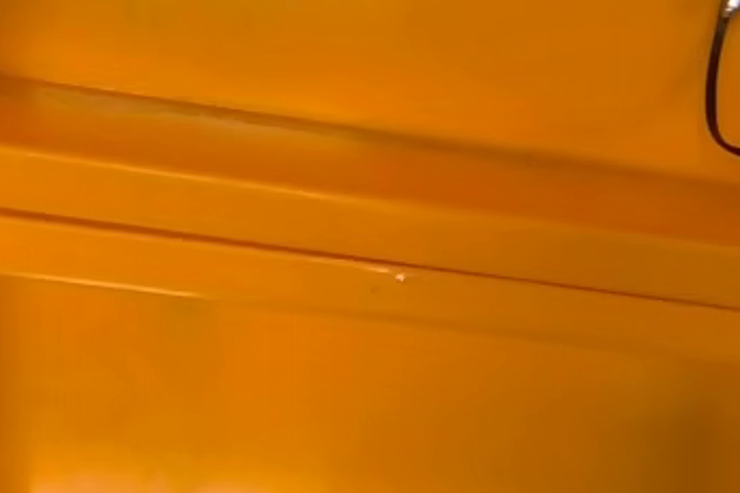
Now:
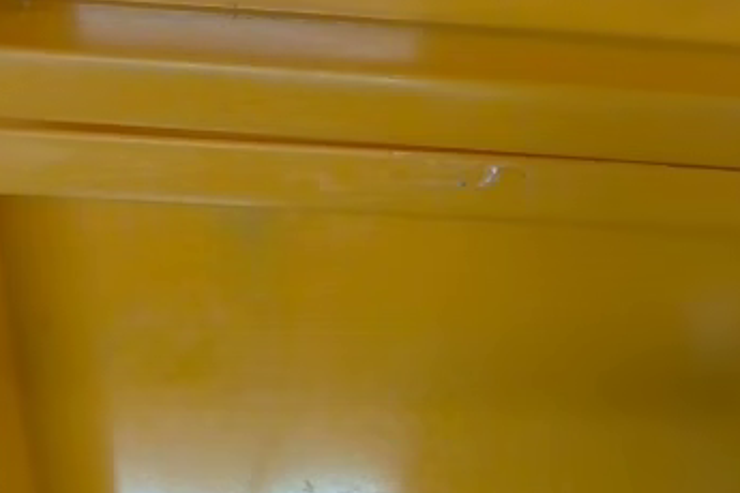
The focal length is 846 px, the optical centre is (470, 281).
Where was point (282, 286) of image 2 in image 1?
[207, 355]
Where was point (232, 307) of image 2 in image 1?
[159, 372]
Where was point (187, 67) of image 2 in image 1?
[130, 170]
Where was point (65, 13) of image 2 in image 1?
[22, 97]
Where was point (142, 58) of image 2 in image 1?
[90, 159]
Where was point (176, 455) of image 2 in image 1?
out of view
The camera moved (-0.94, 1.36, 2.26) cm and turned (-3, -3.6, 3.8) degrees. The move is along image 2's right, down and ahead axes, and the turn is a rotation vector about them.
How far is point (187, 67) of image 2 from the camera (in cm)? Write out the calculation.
Same point in image 1: (130, 170)
Lens distortion: small
Without the rotation = (130, 170) rotated by (3, 3.6, -3.8) degrees = (180, 148)
Parallax in y = 148 − 67 = 81 px
Pixels from centre = 148 − 281 = -133 px
Depth = (focal length × move down − pixels from centre × move ahead) ÷ parallax = (846 × 1.36 − (-133) × 2.26) ÷ 81 = (1150.56 − (-300.58)) ÷ 81 = 1451.14 ÷ 81 = 17.9 cm
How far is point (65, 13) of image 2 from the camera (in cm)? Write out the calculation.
Same point in image 1: (22, 97)
Lens distortion: small
Without the rotation = (22, 97) rotated by (3, 3.6, -3.8) degrees = (71, 85)
Parallax in y = 85 − 13 = 72 px
Pixels from centre = 85 − 281 = -196 px
Depth = (focal length × move down − pixels from centre × move ahead) ÷ parallax = (846 × 1.36 − (-196) × 2.26) ÷ 72 = (1150.56 − (-442.96)) ÷ 72 = 1593.52 ÷ 72 = 22.1 cm
